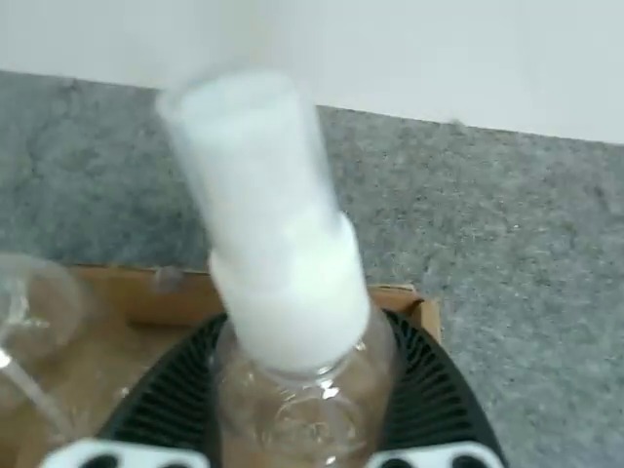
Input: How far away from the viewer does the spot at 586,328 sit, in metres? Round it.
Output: ~0.19 metres
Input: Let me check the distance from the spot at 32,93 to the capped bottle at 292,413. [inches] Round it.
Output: ~11 inches
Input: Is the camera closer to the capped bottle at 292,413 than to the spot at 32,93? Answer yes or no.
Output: yes
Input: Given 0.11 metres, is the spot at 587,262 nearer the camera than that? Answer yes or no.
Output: no
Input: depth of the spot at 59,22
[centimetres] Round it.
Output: ~24 centimetres
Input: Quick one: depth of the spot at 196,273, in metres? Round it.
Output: ~0.16 metres
